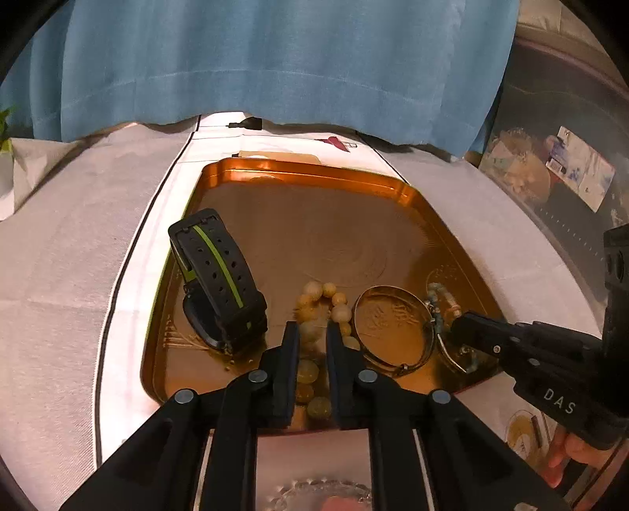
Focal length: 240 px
[INFO] the surface at column 190, row 260 depth from viewpoint (centimetres): 8.7
[INFO] the surface at column 490, row 340 observed depth (centimetres): 11.8
[INFO] point-to-point distance the surface at column 190, row 260–the surface at column 356, row 249 (centimetres): 14.5
[INFO] camera-to-surface at column 223, row 353 distance (centimetres): 12.0
[INFO] front-most of the surface at column 472, row 370, the surface at column 356, row 249: surface at column 472, row 370
[INFO] depth at the surface at column 185, row 402 (centimetres): 6.1
[INFO] lens-to-surface at column 181, row 228 distance (centimetres): 9.1
